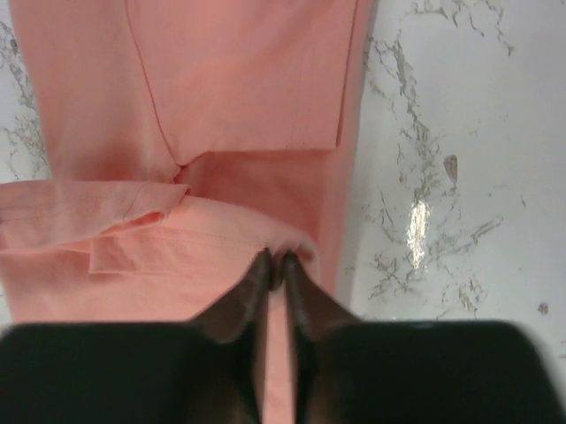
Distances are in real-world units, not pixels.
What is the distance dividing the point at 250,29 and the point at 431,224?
148mm

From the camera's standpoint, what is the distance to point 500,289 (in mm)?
194

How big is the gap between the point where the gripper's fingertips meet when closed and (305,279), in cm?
3.9

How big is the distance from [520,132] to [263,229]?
0.465ft

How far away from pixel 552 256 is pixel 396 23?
0.493 feet

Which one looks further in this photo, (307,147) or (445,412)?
(307,147)

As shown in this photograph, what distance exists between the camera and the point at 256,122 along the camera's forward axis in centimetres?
19.3

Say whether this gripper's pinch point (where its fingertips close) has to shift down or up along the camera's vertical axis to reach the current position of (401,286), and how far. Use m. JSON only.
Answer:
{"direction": "down", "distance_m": 0.024}

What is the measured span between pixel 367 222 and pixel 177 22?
16.1cm

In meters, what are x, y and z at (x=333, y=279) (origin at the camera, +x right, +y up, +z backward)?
(0.033, -0.042, -0.216)

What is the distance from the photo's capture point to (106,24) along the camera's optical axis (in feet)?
0.677

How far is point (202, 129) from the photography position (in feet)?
0.660

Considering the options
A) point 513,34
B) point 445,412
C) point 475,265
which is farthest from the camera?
point 475,265

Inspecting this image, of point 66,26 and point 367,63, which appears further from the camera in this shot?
point 66,26

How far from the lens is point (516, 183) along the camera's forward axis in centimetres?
18.2

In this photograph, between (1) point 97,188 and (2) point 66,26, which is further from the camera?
(2) point 66,26

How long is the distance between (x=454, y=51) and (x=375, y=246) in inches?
4.43

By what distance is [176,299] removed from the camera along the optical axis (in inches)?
8.04

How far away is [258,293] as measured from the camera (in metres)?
0.106

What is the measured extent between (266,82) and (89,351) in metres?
0.178

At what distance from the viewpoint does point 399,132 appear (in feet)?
0.626

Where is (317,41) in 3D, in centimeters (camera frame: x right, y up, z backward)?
(1.9, 8.9, -18.0)

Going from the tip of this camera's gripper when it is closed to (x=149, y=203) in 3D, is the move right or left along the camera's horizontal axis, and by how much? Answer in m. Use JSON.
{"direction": "left", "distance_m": 0.065}

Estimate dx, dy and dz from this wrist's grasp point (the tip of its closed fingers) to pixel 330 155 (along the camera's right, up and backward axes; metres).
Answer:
(0.029, 0.053, -0.041)

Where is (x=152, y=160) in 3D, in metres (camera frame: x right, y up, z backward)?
(-0.078, 0.032, -0.210)

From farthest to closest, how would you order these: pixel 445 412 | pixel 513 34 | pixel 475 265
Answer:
pixel 475 265 → pixel 513 34 → pixel 445 412

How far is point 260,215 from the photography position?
0.547ft
